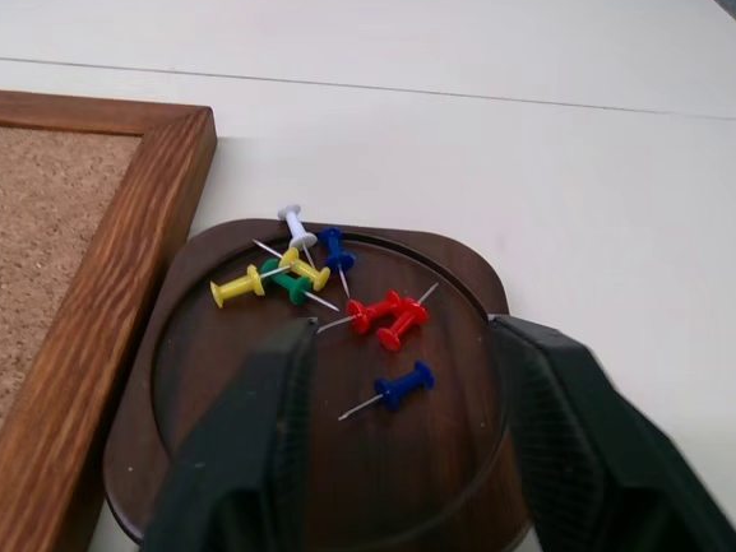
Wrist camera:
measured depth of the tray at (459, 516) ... 4.2 inches
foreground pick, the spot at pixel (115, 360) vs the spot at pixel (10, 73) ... the spot at pixel (115, 360)
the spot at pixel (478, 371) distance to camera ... 5.3 inches
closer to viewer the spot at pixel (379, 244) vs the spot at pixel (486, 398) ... the spot at pixel (486, 398)
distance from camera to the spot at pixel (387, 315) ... 5.7 inches
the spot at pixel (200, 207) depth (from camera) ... 6.8 inches
